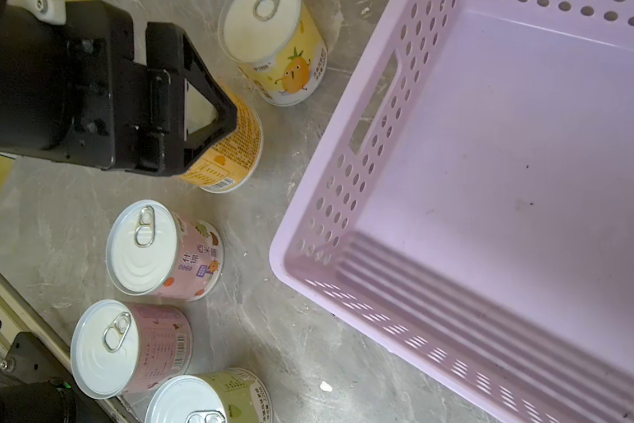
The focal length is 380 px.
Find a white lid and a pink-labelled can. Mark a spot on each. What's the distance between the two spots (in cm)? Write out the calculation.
White lid: at (140, 246), depth ≈ 31.2 cm
Pink-labelled can: at (129, 340), depth ≈ 30.3 cm
Gap across the image ≈ 7.1 cm
Depth gap = 31.2 - 30.3 = 0.9 cm
Total distance = sqrt(gap across the image^2 + depth gap^2) = sqrt(7.1^2 + 0.9^2) = 7.2 cm
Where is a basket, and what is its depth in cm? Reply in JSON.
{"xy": [562, 216], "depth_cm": 26.4}
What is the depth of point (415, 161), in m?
0.305
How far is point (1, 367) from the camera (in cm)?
42.5
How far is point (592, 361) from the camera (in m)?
0.247
